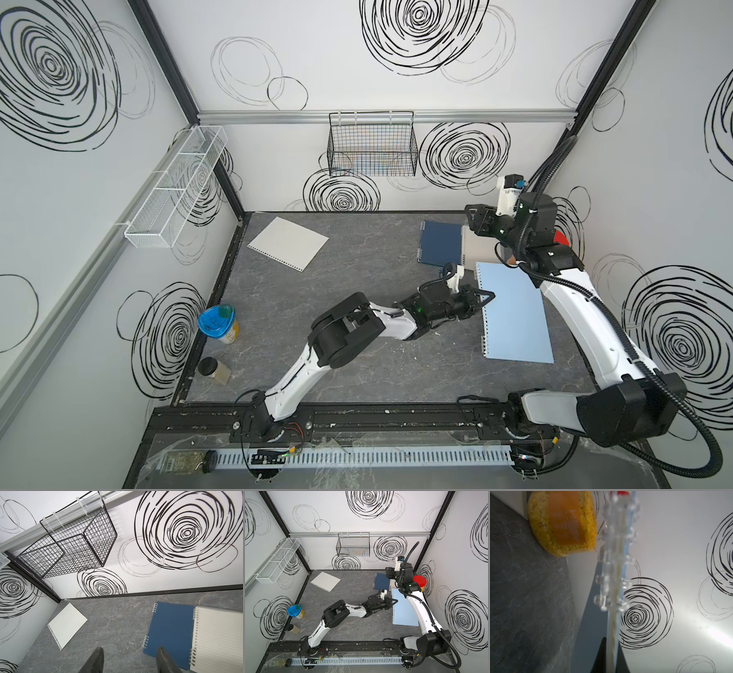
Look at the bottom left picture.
Q1. Quick one: lateral offset from the jaws to the dark navy notebook at [171, 634]?
A: 15.0 cm left
B: 15.0 cm right
A1. B

Q2. Determine if the end effector, advanced 10 cm along its pointing direction, would still be short of the dark navy notebook at [171, 634].
A: No
B: Yes
A2. B

